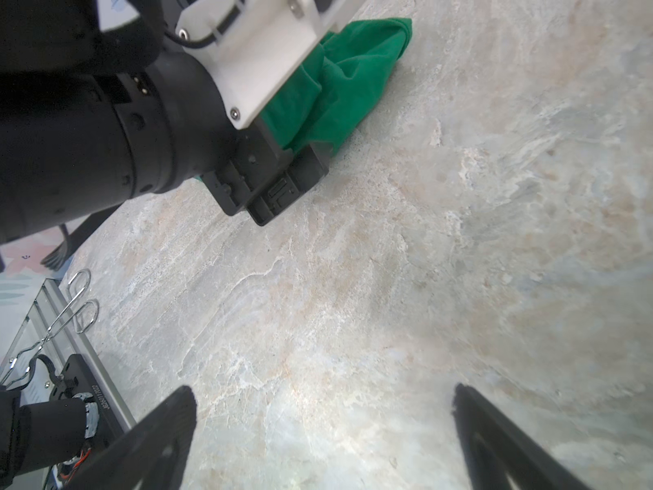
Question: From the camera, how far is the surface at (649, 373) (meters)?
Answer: 0.149

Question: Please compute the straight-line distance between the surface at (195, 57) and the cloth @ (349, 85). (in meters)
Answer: 0.143

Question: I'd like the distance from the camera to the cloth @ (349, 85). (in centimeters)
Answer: 24.4

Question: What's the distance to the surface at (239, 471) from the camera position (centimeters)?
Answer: 24.2

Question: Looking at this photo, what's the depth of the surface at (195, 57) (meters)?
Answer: 0.139

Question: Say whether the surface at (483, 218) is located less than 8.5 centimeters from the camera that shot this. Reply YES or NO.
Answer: NO.

